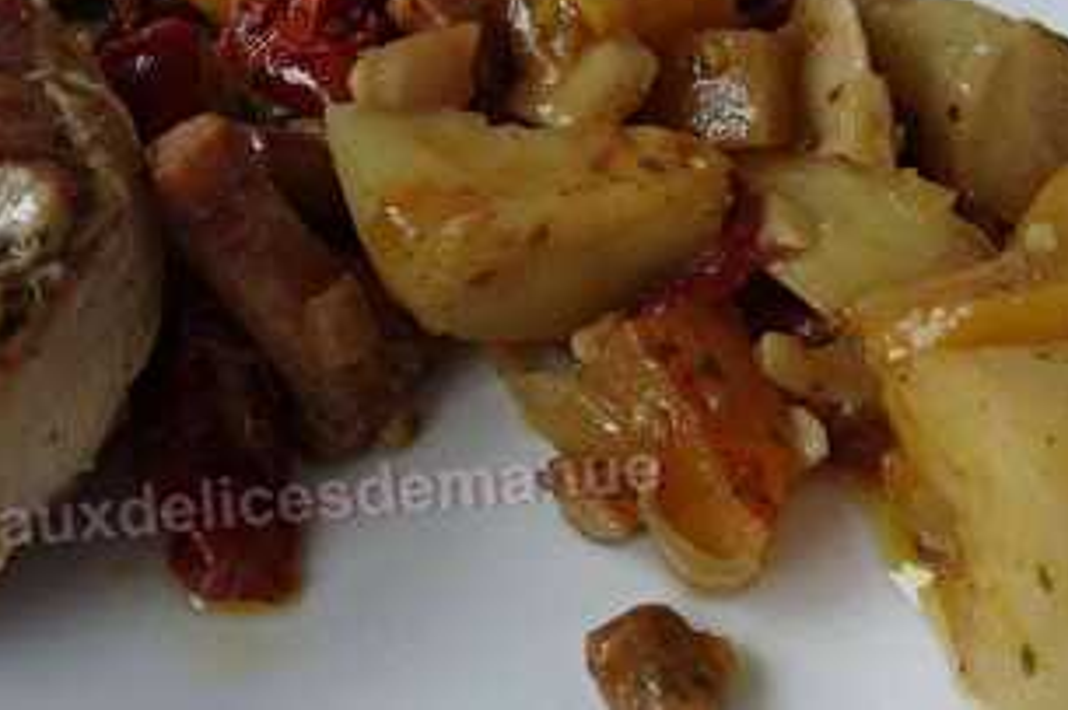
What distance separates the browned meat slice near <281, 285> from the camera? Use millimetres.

292 millimetres.

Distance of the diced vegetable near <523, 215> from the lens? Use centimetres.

28.9 centimetres.

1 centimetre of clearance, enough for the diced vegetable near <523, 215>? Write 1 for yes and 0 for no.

0

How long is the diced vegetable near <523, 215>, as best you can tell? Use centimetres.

4.2 centimetres.

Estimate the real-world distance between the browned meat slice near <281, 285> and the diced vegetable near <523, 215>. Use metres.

0.029 metres.

